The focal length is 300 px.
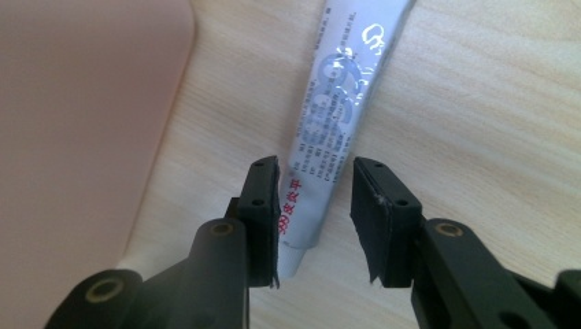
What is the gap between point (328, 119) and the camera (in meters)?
0.102

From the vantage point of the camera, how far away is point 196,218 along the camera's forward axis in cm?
13.8

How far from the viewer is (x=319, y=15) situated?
10.4cm

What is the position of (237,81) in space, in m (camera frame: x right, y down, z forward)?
(-0.020, -0.032, 0.115)

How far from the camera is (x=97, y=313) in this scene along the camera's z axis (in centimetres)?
5.1

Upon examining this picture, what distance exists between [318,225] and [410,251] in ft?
0.121

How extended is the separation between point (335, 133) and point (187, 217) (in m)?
0.080

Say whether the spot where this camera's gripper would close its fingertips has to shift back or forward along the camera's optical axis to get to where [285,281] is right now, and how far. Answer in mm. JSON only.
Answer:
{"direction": "forward", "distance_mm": 30}

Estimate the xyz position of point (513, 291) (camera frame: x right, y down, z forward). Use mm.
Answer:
(38, 21, 50)

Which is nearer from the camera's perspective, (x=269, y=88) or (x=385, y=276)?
(x=385, y=276)

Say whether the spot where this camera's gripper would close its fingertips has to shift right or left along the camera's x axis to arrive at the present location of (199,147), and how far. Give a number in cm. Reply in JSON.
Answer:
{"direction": "left", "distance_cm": 4.7}

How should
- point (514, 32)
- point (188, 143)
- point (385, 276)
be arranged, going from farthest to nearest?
point (188, 143), point (514, 32), point (385, 276)

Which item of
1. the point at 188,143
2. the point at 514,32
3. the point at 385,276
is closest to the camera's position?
the point at 385,276

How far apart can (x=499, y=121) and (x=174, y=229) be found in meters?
0.143

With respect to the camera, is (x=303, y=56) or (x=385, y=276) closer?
(x=385, y=276)

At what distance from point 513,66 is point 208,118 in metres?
0.113

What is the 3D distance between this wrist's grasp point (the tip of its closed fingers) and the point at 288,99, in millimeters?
35

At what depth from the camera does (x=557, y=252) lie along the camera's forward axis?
0.394 ft

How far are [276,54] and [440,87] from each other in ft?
0.200

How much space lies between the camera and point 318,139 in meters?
0.105

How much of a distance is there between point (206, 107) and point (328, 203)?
0.205 feet

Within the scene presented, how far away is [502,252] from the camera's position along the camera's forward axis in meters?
0.123

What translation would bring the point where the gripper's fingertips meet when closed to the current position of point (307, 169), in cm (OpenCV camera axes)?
(-0.2, -0.7, -0.4)

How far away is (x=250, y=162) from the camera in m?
0.125

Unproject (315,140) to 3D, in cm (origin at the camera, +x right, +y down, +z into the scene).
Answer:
(0.9, -0.9, 10.5)

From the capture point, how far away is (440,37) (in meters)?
0.102
